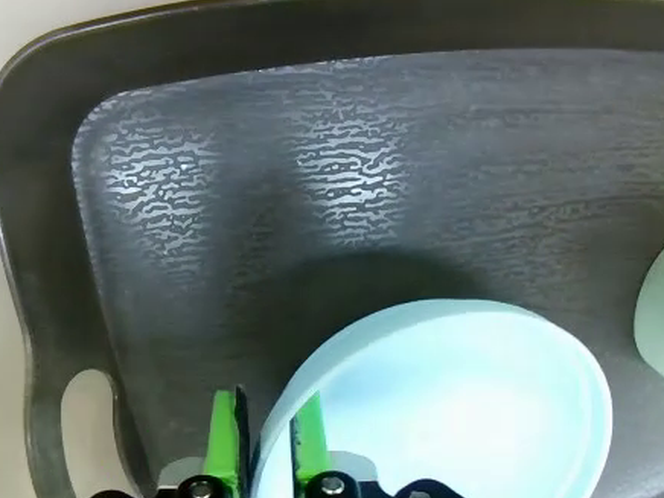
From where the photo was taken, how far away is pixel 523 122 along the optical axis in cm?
18.1

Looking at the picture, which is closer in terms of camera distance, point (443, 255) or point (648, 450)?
point (443, 255)

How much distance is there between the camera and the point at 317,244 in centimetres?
17.9

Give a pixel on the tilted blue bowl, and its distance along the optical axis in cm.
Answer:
(457, 422), 17.9 cm

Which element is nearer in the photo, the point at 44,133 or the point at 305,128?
the point at 44,133

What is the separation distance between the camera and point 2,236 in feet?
0.44

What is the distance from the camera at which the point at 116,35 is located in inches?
5.10

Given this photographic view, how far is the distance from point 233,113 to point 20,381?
0.12 m

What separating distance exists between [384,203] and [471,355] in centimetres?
5.7

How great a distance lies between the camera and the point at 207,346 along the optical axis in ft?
0.59

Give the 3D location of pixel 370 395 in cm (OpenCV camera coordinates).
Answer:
(1.3, 4.7, 17.3)

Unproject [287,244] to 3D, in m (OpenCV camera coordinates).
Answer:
(-0.014, -0.001, 0.177)

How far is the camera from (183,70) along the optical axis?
153 millimetres

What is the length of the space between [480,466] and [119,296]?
0.448 ft

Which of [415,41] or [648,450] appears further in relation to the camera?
[648,450]

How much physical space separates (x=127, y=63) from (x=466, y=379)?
0.14 m

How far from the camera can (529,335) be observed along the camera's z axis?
6.53 inches

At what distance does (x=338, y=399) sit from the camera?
17.1 cm
